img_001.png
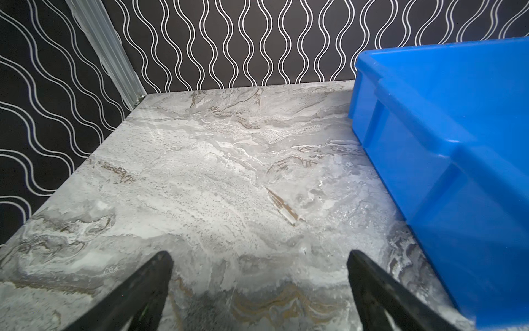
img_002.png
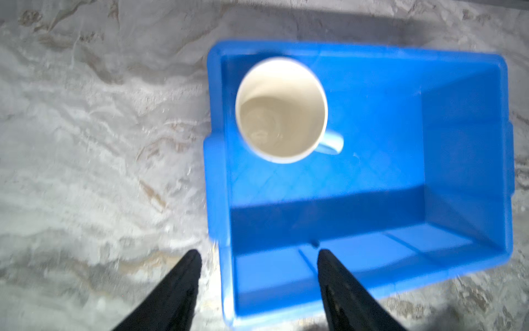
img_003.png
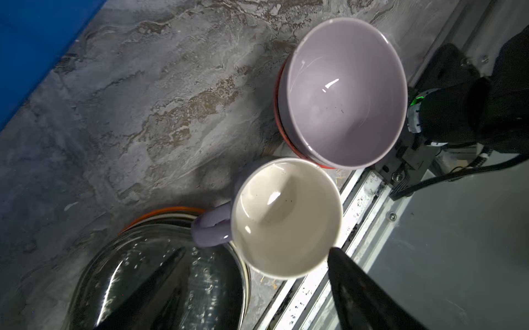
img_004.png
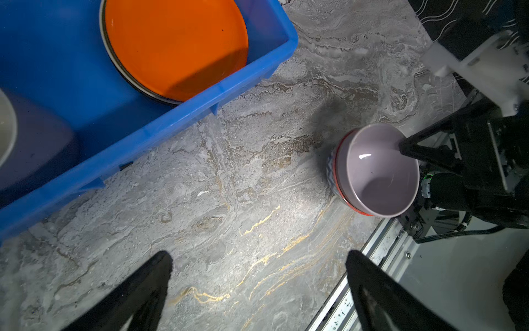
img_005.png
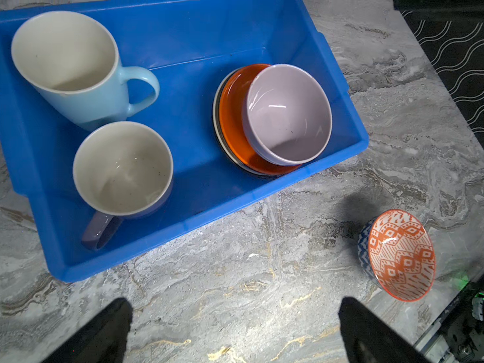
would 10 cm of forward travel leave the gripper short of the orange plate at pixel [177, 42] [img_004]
yep
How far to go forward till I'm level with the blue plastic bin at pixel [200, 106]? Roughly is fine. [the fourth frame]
~11 cm
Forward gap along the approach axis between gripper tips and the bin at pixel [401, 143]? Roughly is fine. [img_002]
~22 cm
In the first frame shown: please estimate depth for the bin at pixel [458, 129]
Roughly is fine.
~11 cm
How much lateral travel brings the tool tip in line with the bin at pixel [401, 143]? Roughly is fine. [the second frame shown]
right: 24 cm
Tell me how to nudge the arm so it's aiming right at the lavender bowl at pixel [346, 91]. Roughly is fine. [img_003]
right: 9 cm, then up: 6 cm
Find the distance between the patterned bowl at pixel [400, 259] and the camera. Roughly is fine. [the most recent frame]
~35 cm
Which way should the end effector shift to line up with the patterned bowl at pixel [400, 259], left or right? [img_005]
right
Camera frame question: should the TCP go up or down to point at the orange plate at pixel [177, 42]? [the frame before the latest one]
up
